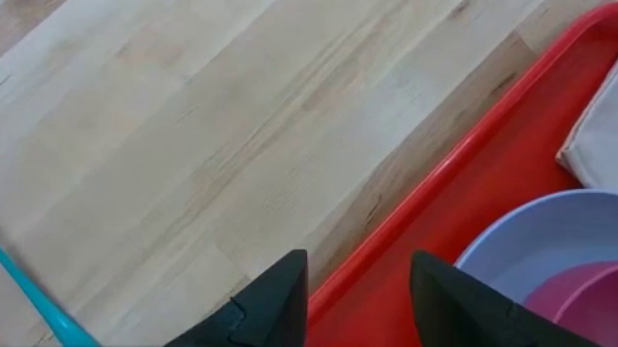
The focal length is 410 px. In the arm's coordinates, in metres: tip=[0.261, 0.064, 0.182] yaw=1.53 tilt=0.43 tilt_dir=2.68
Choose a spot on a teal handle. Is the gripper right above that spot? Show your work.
Teal handle: at (75, 337)
Going straight down, the gripper lands at: (295, 238)
Error right in the image ~ -0.146 m
Error up in the image ~ -0.066 m
Image right, in the arm's axes = (cos(yaw), sin(yaw)) = (cos(1.53), sin(1.53)) = (0.041, 0.999)
Image up, in the arm's axes = (-sin(yaw), cos(yaw)) = (-0.999, 0.041)
Move = error right * image right + error up * image up = -0.146 * (0.041, 0.999) + (-0.066) * (-0.999, 0.041) = (0.060, -0.149) m
Target = tip + move = (0.261, 0.064) + (0.060, -0.149) = (0.321, -0.085) m
Length of the move = sqrt(0.060**2 + (-0.149)**2) = 0.161 m
Lined up (within 0.02 m)? 0.161 >= 0.02, so no
